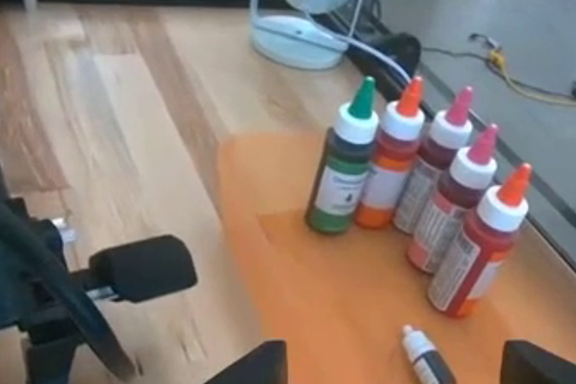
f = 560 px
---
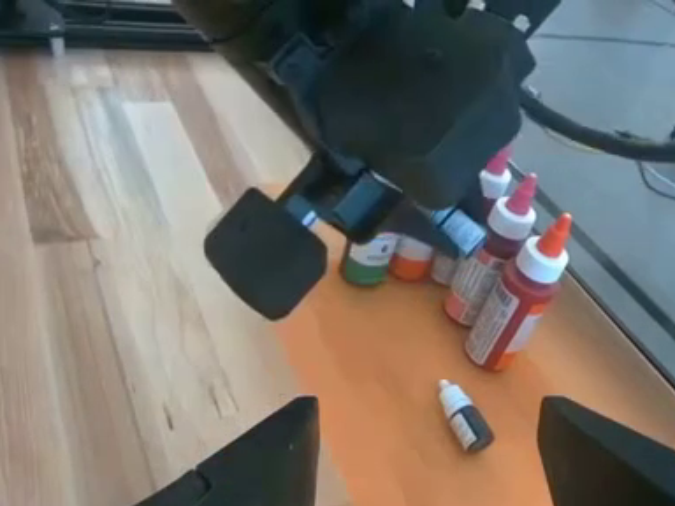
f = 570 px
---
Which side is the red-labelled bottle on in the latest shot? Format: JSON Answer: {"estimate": "right"}
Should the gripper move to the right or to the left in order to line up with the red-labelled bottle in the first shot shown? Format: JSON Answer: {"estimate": "right"}
